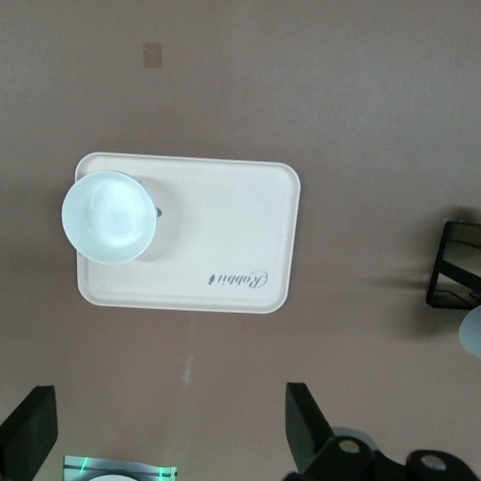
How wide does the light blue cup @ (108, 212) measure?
4.6 inches
